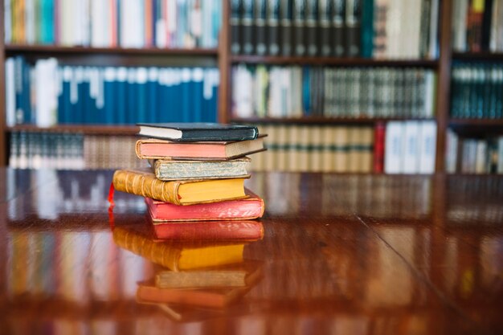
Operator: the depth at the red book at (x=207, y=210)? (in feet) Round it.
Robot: ~4 feet
